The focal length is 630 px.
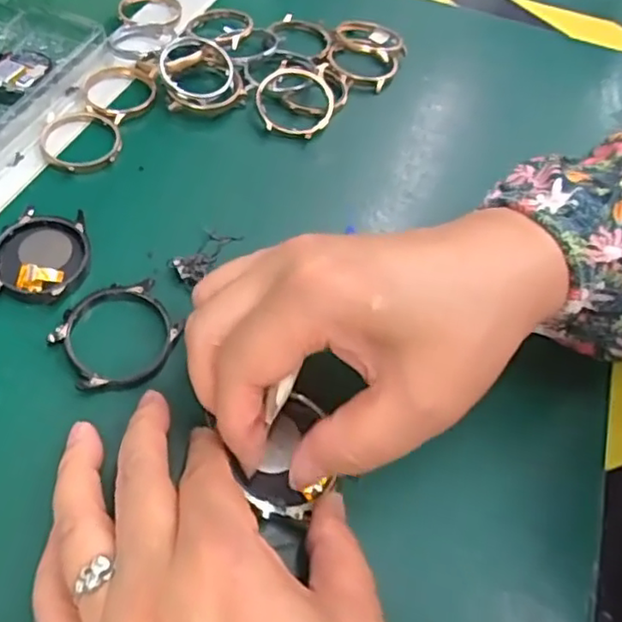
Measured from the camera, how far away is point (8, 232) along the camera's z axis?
0.277m

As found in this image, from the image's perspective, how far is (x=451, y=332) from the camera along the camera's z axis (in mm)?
216

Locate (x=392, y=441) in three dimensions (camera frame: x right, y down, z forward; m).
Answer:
(0.022, 0.038, 0.217)

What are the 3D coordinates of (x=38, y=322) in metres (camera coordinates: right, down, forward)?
(-0.120, 0.005, 0.261)

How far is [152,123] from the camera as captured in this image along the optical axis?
348mm

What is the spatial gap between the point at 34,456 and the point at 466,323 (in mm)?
161

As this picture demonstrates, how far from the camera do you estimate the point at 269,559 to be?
7.11 inches

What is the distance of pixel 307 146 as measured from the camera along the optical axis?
36.3cm

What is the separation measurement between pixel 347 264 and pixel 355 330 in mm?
22

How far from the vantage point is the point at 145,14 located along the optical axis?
16.53 inches

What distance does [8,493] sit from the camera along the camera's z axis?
0.224m

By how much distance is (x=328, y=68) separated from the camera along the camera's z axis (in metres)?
0.399

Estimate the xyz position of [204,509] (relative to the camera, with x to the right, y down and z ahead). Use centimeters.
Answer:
(-3.3, 5.4, 18.8)

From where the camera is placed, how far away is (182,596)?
0.558 ft
